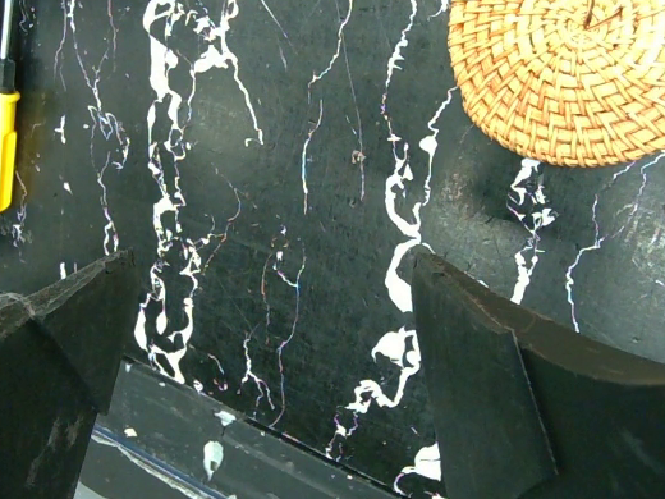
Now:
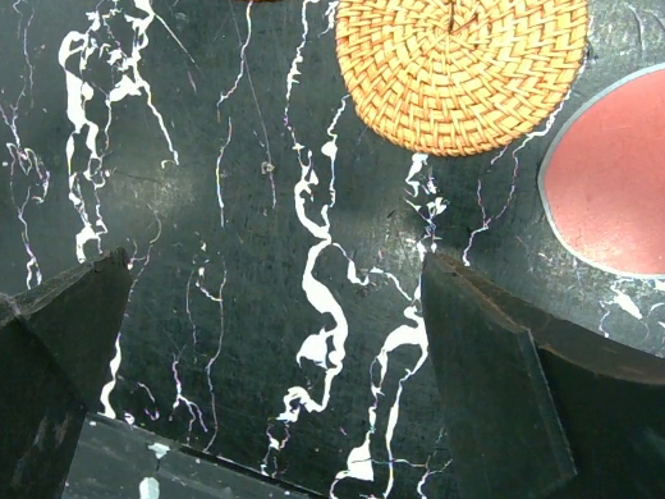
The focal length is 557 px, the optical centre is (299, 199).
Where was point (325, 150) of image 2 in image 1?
[424, 144]
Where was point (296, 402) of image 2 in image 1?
[367, 394]
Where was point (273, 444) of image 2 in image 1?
[339, 431]
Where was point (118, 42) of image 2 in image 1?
[206, 10]
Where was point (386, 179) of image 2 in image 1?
[489, 182]
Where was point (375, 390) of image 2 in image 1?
hidden
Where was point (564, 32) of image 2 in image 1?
out of view
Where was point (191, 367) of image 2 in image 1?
[262, 347]
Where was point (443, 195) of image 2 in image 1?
[552, 206]
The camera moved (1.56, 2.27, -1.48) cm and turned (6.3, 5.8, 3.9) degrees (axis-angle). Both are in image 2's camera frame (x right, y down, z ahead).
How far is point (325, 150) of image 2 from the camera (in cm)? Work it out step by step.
Same point in image 1: (424, 144)
Lens distortion: small
Corrected for the turn = (424, 144) rotated by (-6.3, -5.8, -3.9) degrees = (364, 200)
Disparity in y = 200 − 150 = 50 px
Pixels from centre = 200 − 199 = 1 px
Depth = (focal length × move down − pixels from centre × move ahead) / disparity = (557 × 2.27 − 1 × (-1.48)) / 50 = (1264.39 − (-1.48)) / 50 = 1265.87 / 50 = 25.3 cm
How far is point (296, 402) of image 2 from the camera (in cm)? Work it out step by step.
Same point in image 1: (367, 394)
Lens distortion: small
Corrected for the turn = (367, 394) rotated by (-6.3, -5.8, -3.9) degrees = (328, 460)
Disparity in y = 460 − 402 = 58 px
Pixels from centre = 460 − 199 = 261 px
Depth = (focal length × move down − pixels from centre × move ahead) / disparity = (557 × 2.27 − 261 × (-1.48)) / 58 = (1264.39 − (-386.28)) / 58 = 1650.67 / 58 = 28.5 cm
